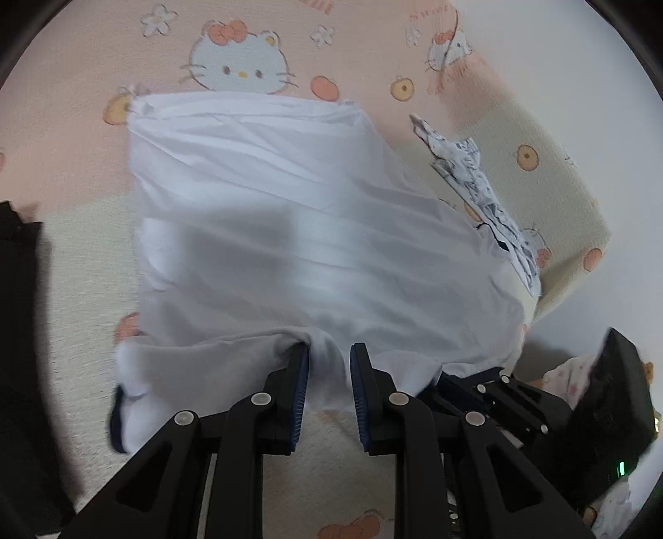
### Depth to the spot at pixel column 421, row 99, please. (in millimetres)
485 millimetres

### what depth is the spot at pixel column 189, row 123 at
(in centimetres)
23.1 centimetres

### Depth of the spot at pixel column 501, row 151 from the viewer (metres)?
0.435 metres

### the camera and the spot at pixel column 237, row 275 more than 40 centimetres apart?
no

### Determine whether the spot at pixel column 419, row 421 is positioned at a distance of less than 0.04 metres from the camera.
no

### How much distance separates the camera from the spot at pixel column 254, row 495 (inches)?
1.7 inches

